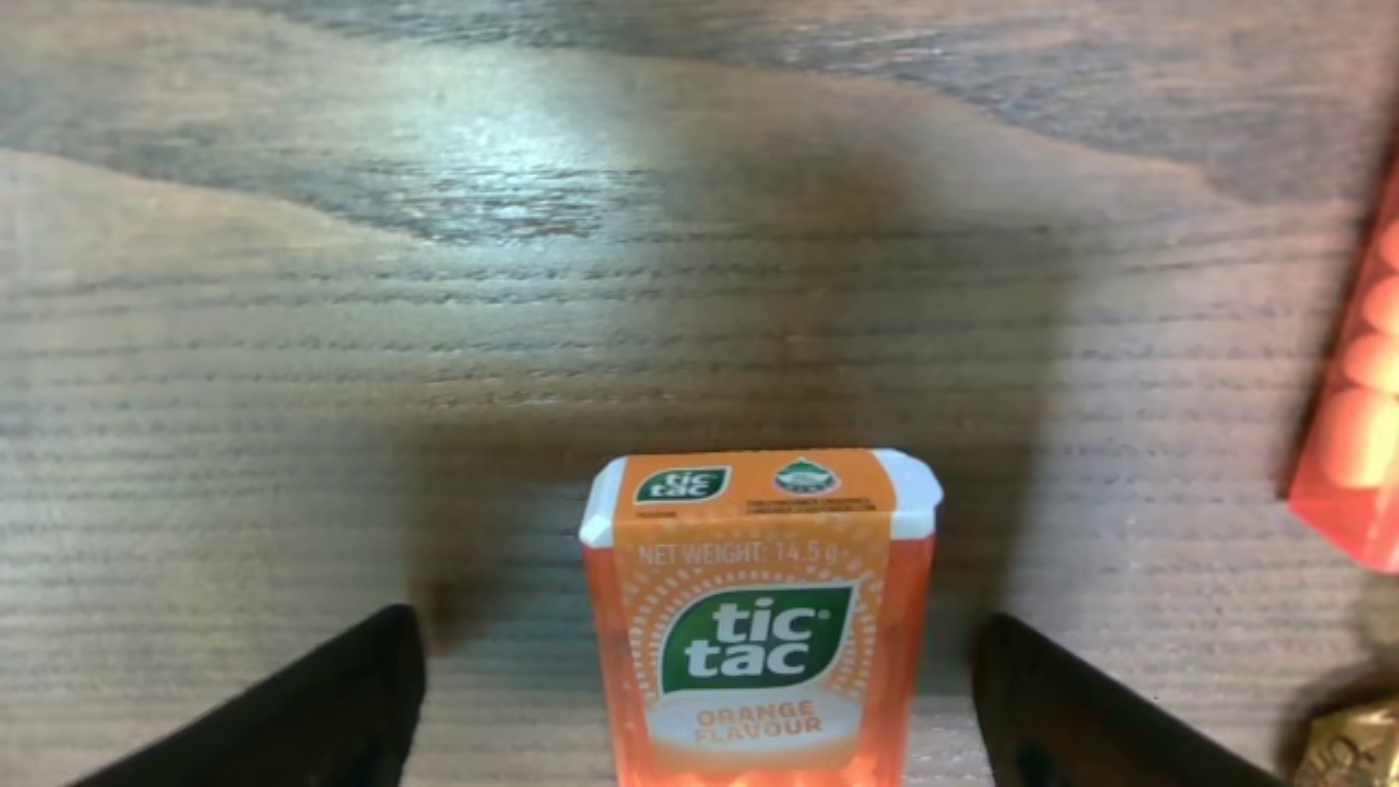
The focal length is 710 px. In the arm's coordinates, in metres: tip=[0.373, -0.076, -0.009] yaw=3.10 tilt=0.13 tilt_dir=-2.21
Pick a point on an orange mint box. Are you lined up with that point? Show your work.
Orange mint box: at (753, 635)
Spot straight below the gripper: (686, 657)
Error right in the picture ≈ 0.007 m
Error up in the picture ≈ 0.017 m
Picture right, in the arm's axes = (cos(yaw), sin(yaw)) = (cos(3.10), sin(3.10)) = (-0.999, 0.042)
Picture up, in the arm's axes = (-sin(yaw), cos(yaw)) = (-0.042, -0.999)
Move = error right · picture right + error up · picture up = 0.007 · (-0.999, 0.042) + 0.017 · (-0.042, -0.999) = (-0.008, -0.017) m
New position = tip + move = (0.373, -0.076) + (-0.008, -0.017) = (0.365, -0.093) m
Length of the move = √((-0.008)² + (-0.017)²) = 0.019 m
Lined up (within 0.02 m)? 0.019 < 0.02, so yes
